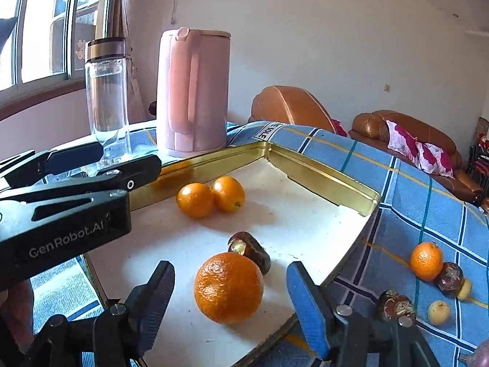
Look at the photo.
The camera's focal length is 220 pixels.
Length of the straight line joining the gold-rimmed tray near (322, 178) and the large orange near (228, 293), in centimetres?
22.4 cm
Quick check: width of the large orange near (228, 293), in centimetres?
4.5 cm
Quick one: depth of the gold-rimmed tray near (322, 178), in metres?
0.287 m
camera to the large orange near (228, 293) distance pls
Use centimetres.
12.7 cm
